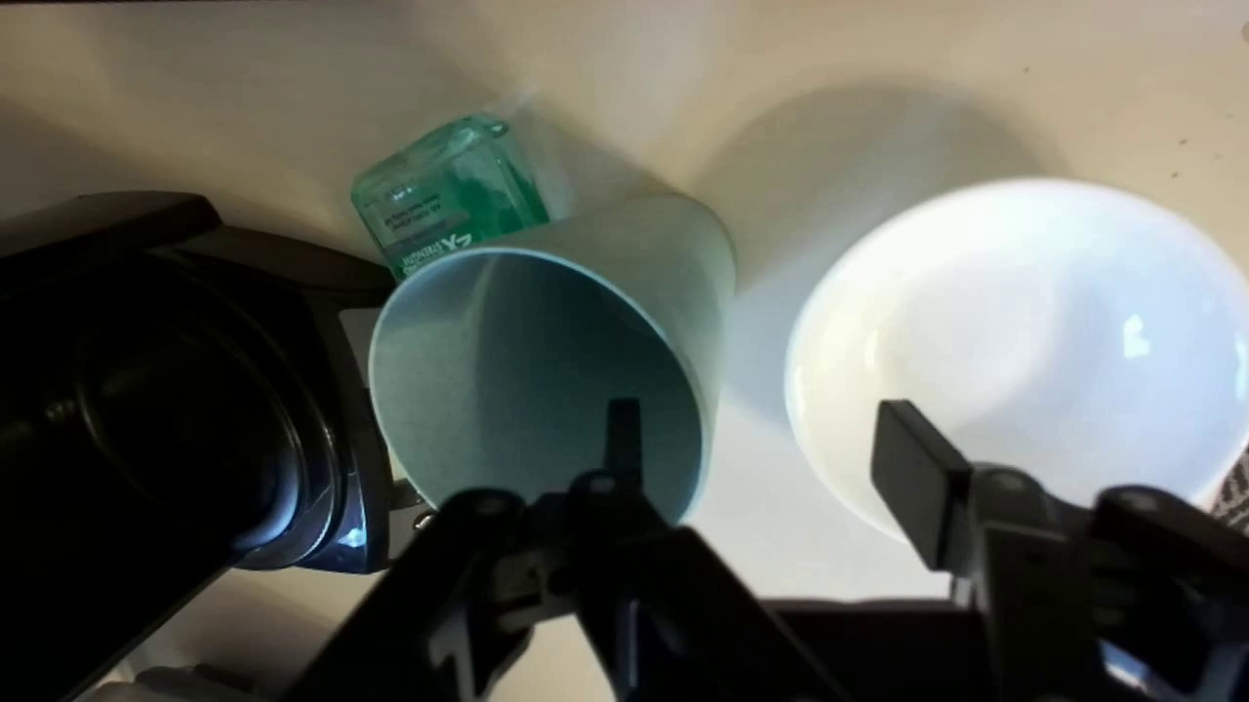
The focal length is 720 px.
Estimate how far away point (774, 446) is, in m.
0.301
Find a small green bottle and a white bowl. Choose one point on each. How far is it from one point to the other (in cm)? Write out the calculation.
Small green bottle: at (449, 190), depth ≈ 25.4 cm
White bowl: at (986, 322), depth ≈ 24.9 cm
Difference across the image ≈ 19.4 cm
Depth difference = 25.4 − 24.9 = 0.5 cm
Straight-line distance = √(difference across the image² + depth difference²) = √(19.4² + 0.5²) = 19.4 cm
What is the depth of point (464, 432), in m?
0.206
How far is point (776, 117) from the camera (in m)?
0.246
